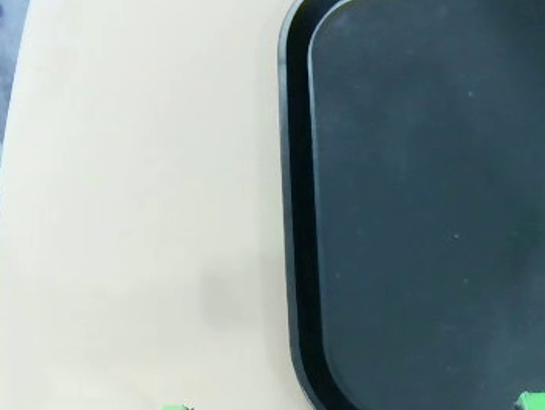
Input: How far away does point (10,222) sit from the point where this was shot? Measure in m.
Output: Its depth is about 0.317 m.
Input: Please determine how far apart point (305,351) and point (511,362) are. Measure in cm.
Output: It's about 9.8 cm.
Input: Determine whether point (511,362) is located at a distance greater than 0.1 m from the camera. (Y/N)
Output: Y
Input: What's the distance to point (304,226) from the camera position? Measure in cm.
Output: It's about 27.0 cm away.
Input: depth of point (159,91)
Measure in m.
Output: Point (159,91) sits about 0.318 m away.
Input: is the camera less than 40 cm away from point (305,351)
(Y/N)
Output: Y
